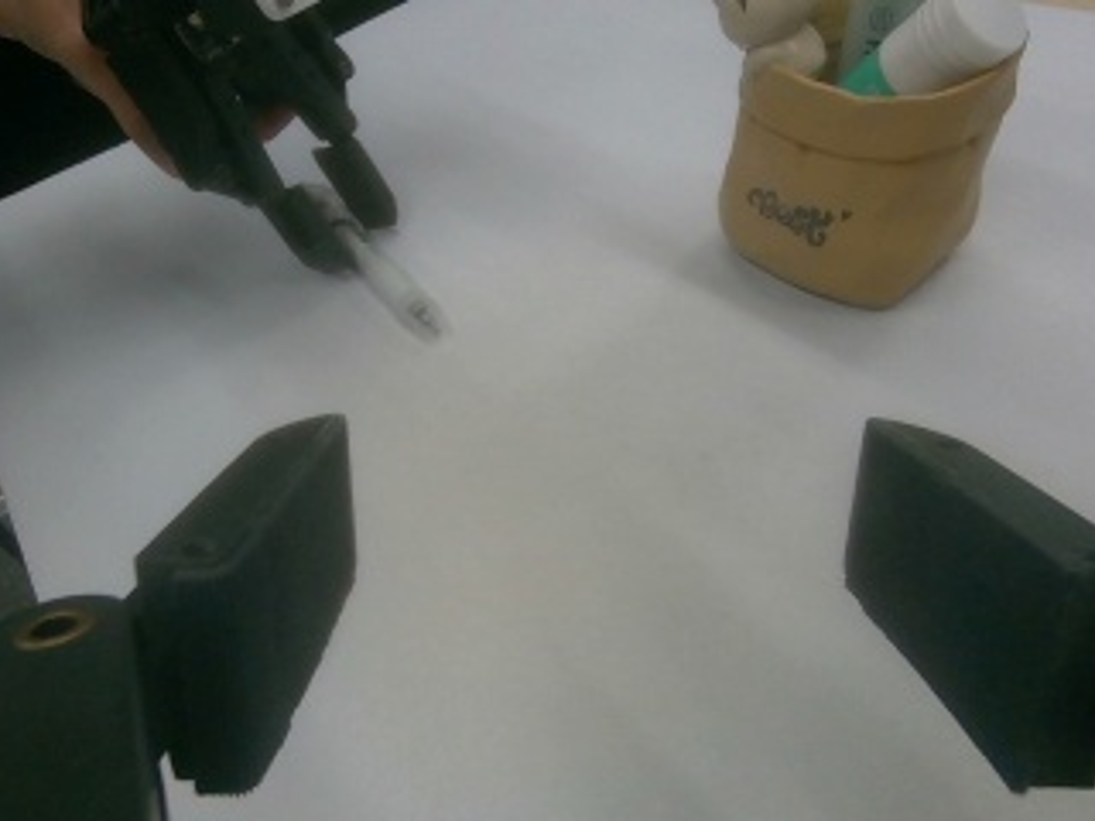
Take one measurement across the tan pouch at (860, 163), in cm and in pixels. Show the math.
Physical size: about 7.7 cm
Opposite edges: (736, 137), (980, 190)
Apparent size = sqrt((980 - 736)^2 + (190 - 137)^2) = 250 px
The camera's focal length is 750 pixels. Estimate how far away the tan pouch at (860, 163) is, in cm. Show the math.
Depth = focal length * physical size / apparent size = 750 * 7.7 / 250 = 23.1 cm
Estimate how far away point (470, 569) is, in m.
0.218
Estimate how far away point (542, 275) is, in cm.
30.0
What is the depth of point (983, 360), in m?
0.231
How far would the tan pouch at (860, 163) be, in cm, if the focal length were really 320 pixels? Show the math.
Depth = focal length * physical size / apparent size = 320 * 7.7 / 250 = 9.9 cm
